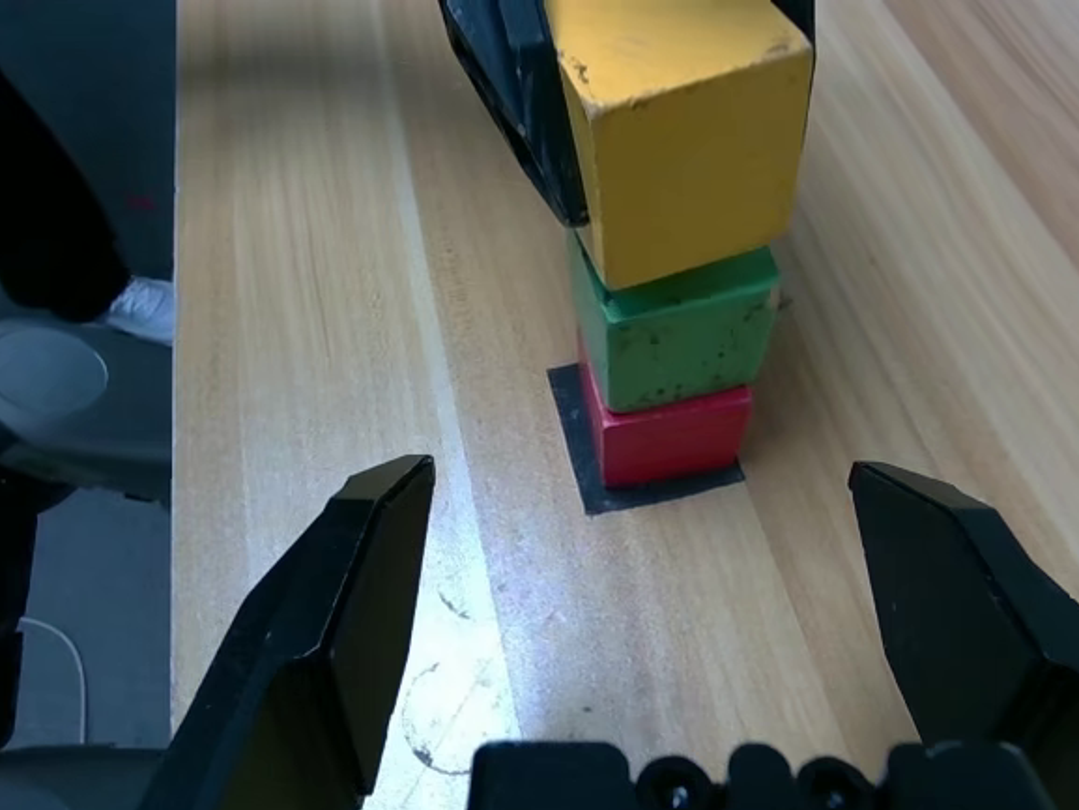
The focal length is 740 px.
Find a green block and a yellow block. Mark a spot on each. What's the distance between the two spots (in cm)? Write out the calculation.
Green block: pixel (685, 335), depth ≈ 17.4 cm
Yellow block: pixel (685, 88), depth ≈ 12.9 cm
Offset in the image plane ≈ 3.7 cm
Depth offset = 17.4 - 12.9 = 4.5 cm
Total distance = sqrt(offset in the image plane^2 + depth offset^2) = sqrt(3.7^2 + 4.5^2) = 5.8 cm
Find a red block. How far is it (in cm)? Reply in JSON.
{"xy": [685, 438], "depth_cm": 20.8}
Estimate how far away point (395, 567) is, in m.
0.10
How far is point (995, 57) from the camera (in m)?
0.30
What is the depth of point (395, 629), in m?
0.10
